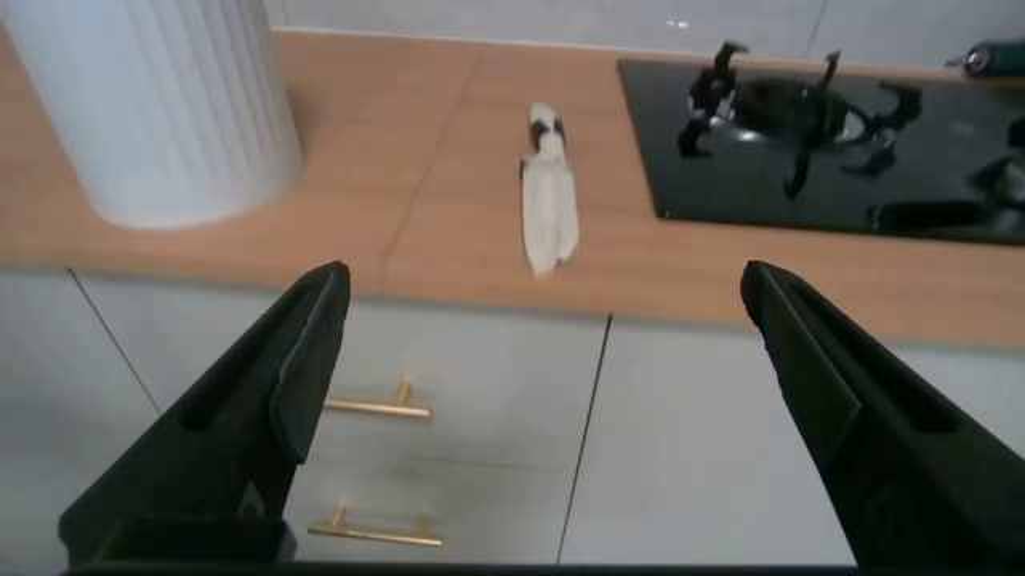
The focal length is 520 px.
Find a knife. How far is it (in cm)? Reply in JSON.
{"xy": [548, 197], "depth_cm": 40.9}
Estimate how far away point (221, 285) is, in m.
0.366
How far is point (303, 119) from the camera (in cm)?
53.9
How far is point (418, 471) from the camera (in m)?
0.549
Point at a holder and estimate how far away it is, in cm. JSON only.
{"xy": [157, 101], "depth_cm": 32.2}
